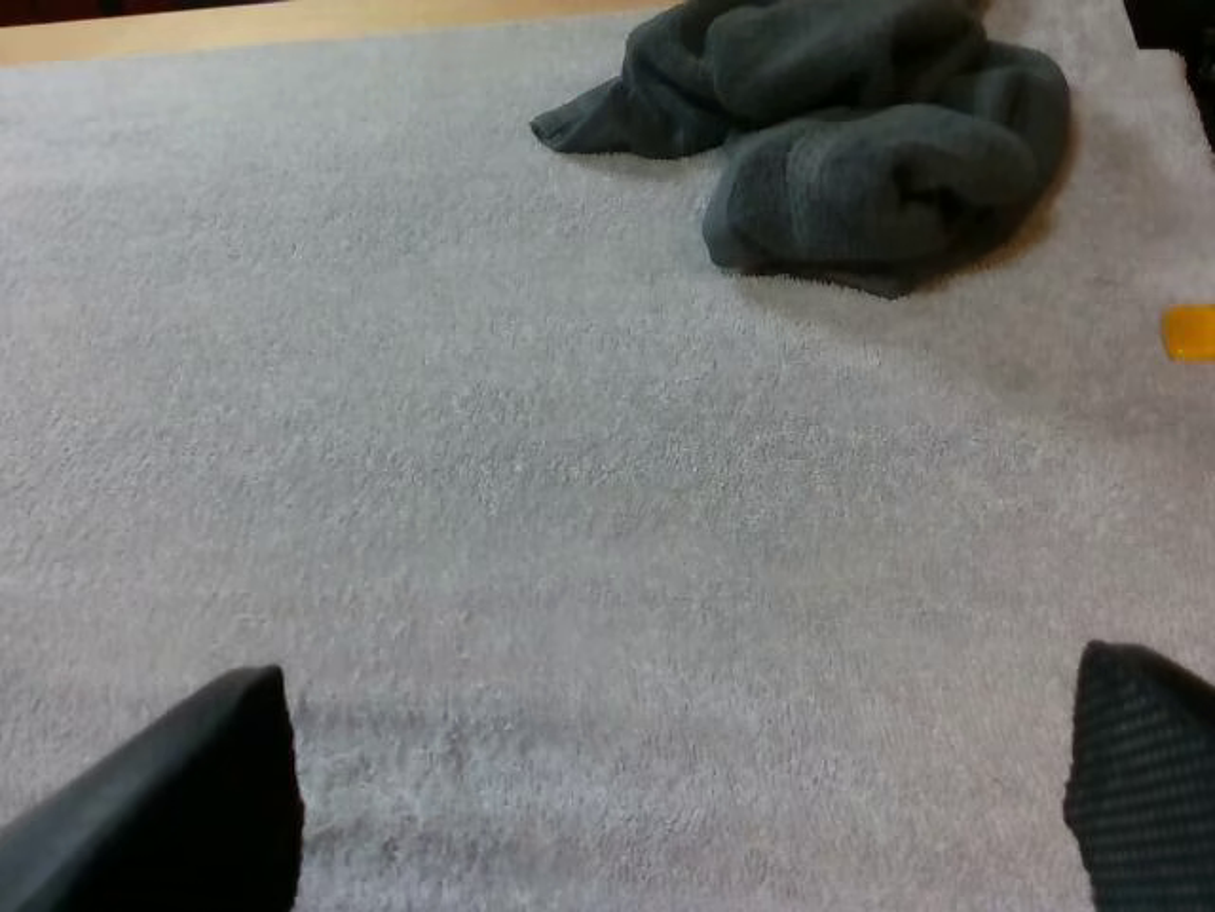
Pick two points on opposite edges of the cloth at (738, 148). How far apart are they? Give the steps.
Actual size ≈ 24.0 cm
Endpoints: (555, 148), (1064, 148)
Size in the image = 1064 - 555 = 509 px
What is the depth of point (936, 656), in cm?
36.4
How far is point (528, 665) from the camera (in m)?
0.387
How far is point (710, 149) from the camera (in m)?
0.562
